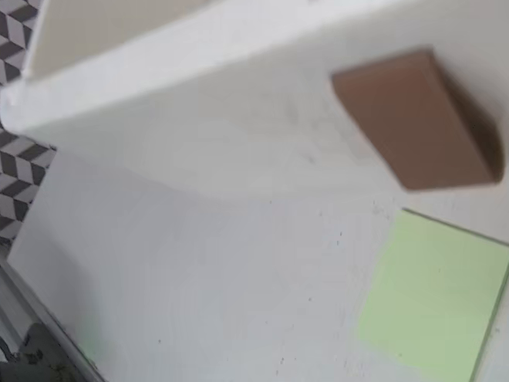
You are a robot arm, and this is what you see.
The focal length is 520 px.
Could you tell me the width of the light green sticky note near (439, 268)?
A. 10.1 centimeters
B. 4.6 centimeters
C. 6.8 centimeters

C

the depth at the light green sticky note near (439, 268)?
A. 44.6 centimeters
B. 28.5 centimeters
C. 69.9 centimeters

B

